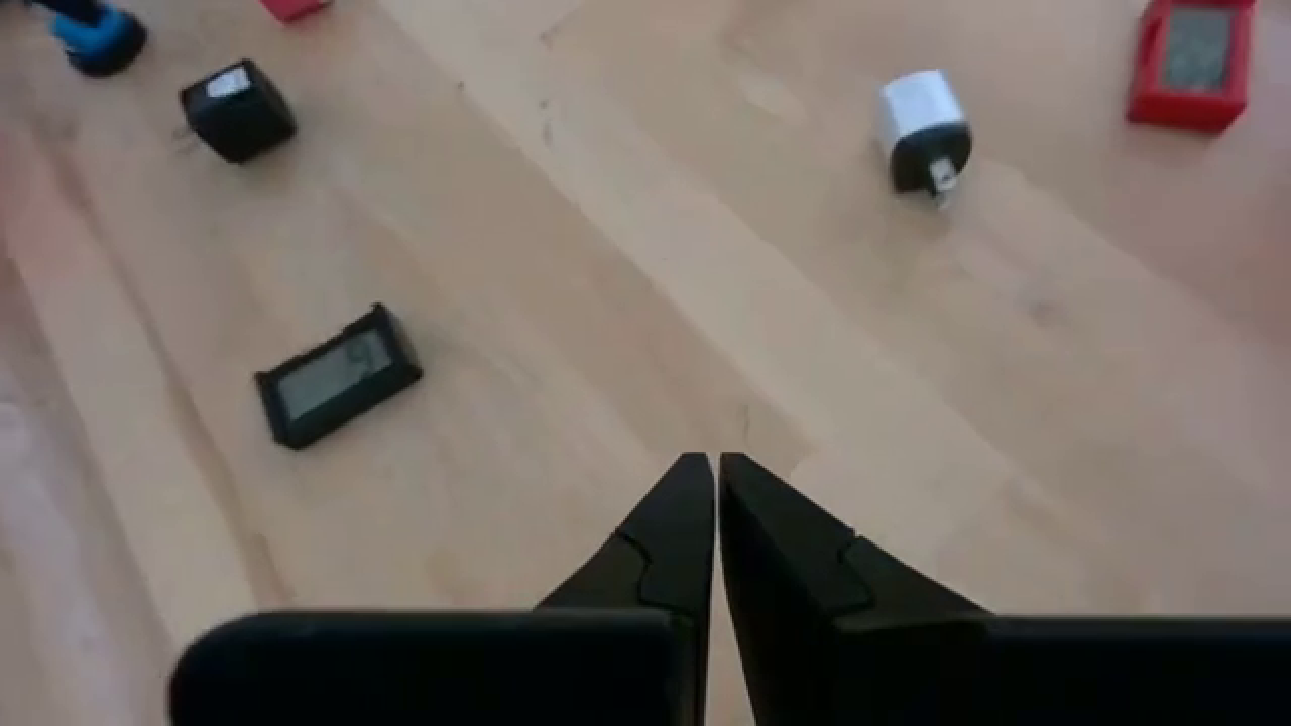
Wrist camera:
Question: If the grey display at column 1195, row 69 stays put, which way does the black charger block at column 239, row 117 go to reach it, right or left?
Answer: right

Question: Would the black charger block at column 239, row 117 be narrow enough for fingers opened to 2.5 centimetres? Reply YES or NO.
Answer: NO

